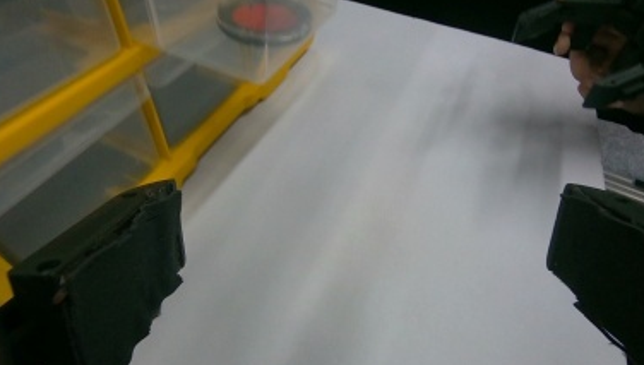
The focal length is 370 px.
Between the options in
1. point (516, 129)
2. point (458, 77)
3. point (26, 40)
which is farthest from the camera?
point (458, 77)

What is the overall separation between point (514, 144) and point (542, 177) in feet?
0.147

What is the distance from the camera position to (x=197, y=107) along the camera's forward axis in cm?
31.2

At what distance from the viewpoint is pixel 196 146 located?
0.310 meters

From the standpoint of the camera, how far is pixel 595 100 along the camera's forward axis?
25.8 cm

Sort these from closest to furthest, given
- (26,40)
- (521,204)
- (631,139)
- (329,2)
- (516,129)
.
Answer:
(26,40) < (329,2) < (521,204) < (516,129) < (631,139)

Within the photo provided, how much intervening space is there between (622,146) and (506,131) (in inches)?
50.98

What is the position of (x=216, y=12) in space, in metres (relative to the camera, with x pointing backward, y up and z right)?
(-0.188, 0.086, -0.053)

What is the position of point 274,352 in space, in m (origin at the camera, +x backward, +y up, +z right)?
(-0.230, -0.105, -0.029)

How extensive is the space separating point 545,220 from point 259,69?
26.8 cm

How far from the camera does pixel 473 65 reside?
0.467 m

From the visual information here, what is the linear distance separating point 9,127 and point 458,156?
0.331 m

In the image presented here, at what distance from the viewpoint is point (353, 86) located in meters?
0.420

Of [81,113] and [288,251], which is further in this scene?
[288,251]

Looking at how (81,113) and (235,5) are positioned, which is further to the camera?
(81,113)

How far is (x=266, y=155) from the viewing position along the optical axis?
0.340 m

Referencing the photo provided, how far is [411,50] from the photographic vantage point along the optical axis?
481 millimetres

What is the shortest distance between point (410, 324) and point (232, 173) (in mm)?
187

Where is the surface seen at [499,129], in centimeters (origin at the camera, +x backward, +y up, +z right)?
(-38.8, 5.6, 18.8)

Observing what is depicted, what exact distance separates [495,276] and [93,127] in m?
0.285

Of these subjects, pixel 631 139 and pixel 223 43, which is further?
pixel 631 139

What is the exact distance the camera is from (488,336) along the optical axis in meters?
0.245

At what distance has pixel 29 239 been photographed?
0.208 m
